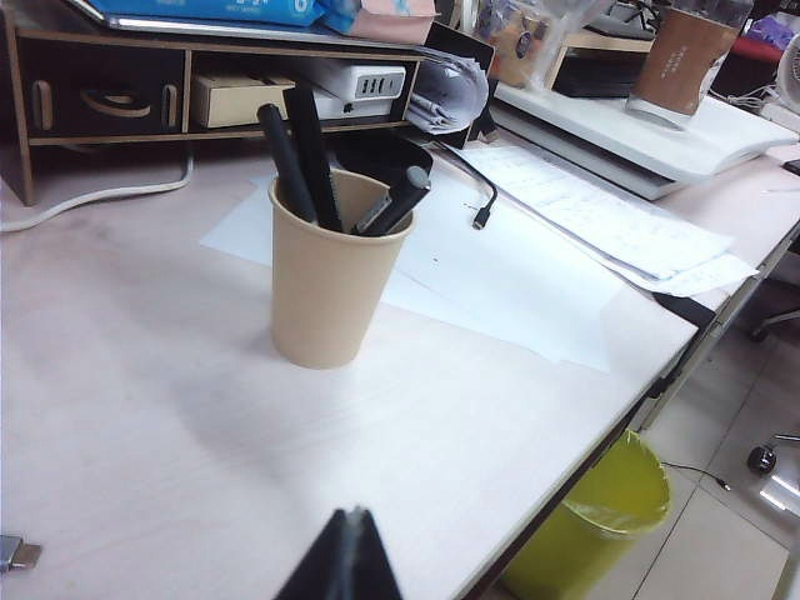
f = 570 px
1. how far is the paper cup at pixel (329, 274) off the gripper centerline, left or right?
About 32 mm to the left, I think.
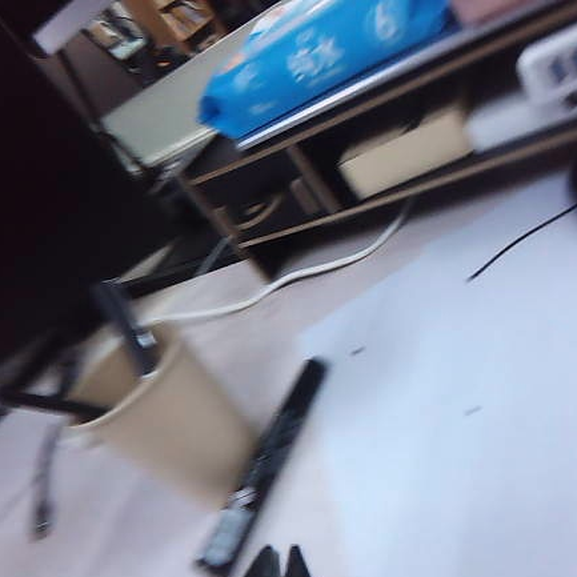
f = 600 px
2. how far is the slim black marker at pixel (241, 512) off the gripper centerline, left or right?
About 45 mm to the left, I think.
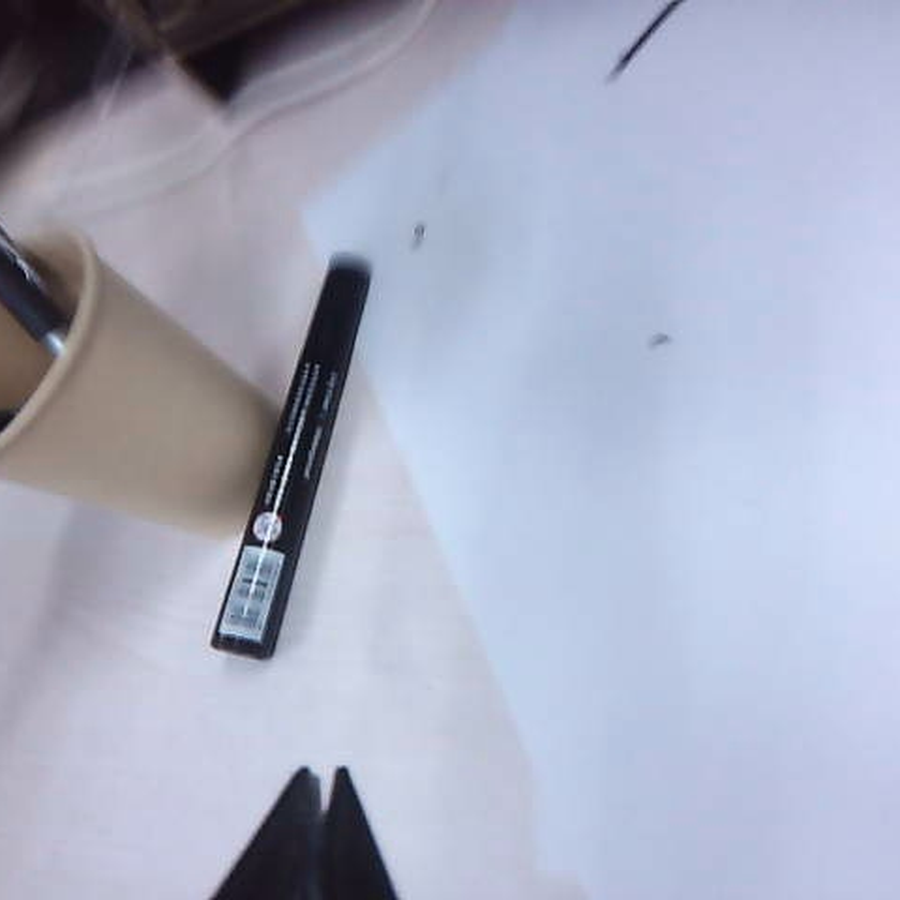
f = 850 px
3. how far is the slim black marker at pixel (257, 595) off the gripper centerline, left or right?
About 38 mm to the left, I think.
